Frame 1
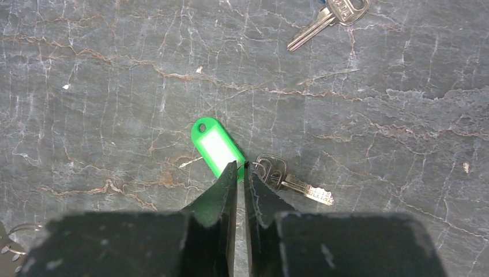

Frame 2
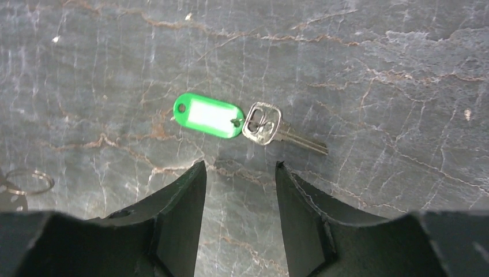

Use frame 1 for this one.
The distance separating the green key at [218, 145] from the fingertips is 2 cm.
